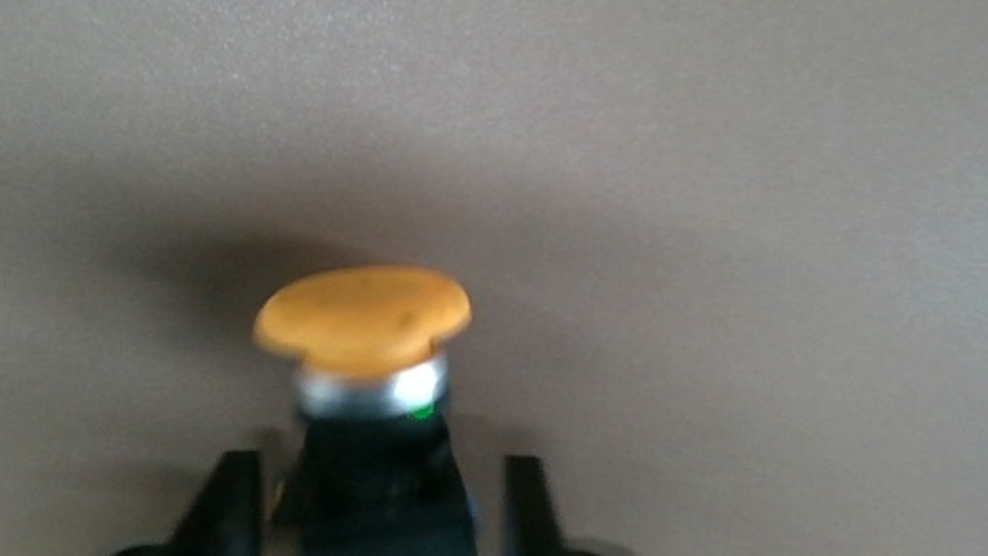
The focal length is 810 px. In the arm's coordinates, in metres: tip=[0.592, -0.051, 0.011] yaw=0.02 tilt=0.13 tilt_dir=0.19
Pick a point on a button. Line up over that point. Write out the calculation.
Button: pixel (361, 311)
Where the gripper would land: (386, 502)
Gap right in the image ≈ -0.005 m
Gap up in the image ≈ 0.043 m
Image right, in the arm's axes = (cos(yaw), sin(yaw)) = (cos(0.02), sin(0.02)) = (1.000, 0.020)
Image up, in the arm's axes = (-sin(yaw), cos(yaw)) = (-0.020, 1.000)
Move = gap right × image right + gap up × image up = -0.005 × (1.000, 0.020) + 0.043 × (-0.020, 1.000) = (-0.006, 0.043) m
Target = tip + move = (0.592, -0.051) + (-0.006, 0.043) = (0.586, -0.008) m
Length of the move = √((-0.006)² + 0.043²) = 0.043 m
Lined up before moving (within 0.02 m)? 0.043 ≥ 0.02, so no
